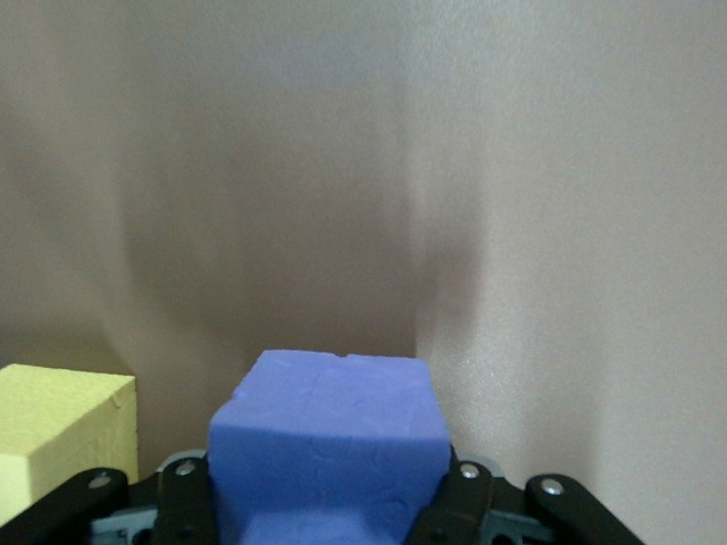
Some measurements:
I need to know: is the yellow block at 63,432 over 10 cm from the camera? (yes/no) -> Yes
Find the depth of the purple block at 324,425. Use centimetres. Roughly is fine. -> 11
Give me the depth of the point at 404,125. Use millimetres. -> 168
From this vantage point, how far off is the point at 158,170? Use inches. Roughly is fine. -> 7
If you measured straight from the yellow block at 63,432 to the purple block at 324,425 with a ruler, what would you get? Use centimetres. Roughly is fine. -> 11
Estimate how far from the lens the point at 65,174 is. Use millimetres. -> 182
